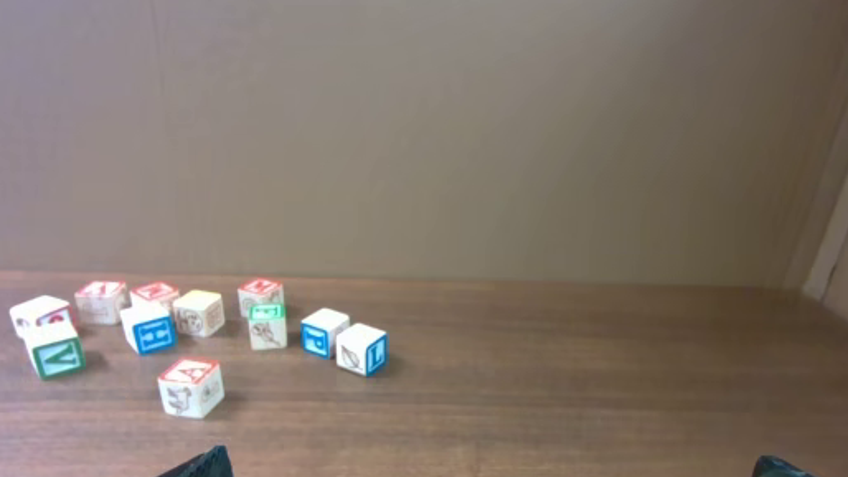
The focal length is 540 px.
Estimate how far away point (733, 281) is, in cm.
69.6
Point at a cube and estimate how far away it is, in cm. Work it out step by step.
Position in the image: (188, 383)
Edge pixels: (191, 358), (191, 416)
Size in the image = 416 - 358 = 58 px
Actual size ≈ 4.1 cm
Depth = focal length * actual size / size in the image = 540 * 4.1 / 58 = 38.2 cm
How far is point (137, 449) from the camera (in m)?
0.347
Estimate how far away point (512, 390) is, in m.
0.444
